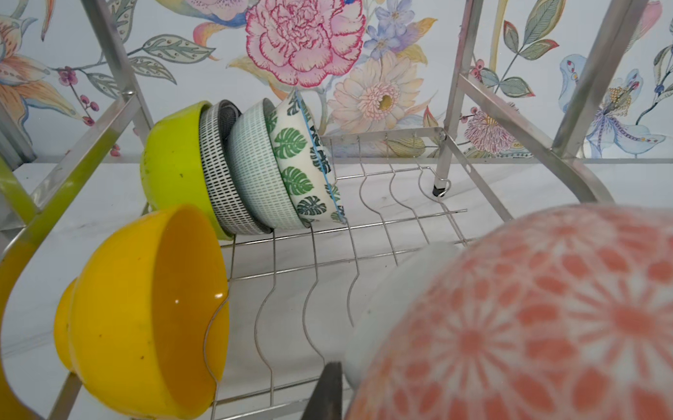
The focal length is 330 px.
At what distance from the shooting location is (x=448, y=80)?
1.502ft

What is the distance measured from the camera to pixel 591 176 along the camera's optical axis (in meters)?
0.188

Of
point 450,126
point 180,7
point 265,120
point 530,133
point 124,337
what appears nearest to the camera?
point 124,337

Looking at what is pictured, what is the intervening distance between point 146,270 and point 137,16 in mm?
412

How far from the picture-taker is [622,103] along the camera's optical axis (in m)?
0.462

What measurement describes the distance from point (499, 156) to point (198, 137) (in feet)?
1.515

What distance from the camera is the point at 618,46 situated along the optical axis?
0.521 ft

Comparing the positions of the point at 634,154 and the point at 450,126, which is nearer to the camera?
the point at 450,126

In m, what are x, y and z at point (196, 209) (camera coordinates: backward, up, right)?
(-0.214, 0.001, -0.085)

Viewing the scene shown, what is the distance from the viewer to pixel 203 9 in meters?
0.426

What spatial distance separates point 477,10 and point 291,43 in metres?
0.249

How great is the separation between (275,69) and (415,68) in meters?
0.197

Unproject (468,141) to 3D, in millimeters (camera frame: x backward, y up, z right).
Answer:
(-509, 105, 217)

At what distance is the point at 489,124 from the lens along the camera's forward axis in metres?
0.492

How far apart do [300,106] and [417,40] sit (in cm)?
26.8

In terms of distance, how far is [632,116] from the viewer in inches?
18.61

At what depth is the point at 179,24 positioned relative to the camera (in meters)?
0.438

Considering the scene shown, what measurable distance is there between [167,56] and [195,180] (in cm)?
30.7

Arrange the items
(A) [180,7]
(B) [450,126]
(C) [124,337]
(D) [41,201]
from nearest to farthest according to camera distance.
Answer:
1. (C) [124,337]
2. (D) [41,201]
3. (B) [450,126]
4. (A) [180,7]

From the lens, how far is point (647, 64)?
1.394 ft

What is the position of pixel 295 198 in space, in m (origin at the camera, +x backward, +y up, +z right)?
(-0.263, 0.009, -0.031)

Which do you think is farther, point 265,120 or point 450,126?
point 450,126

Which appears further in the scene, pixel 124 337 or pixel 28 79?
pixel 28 79
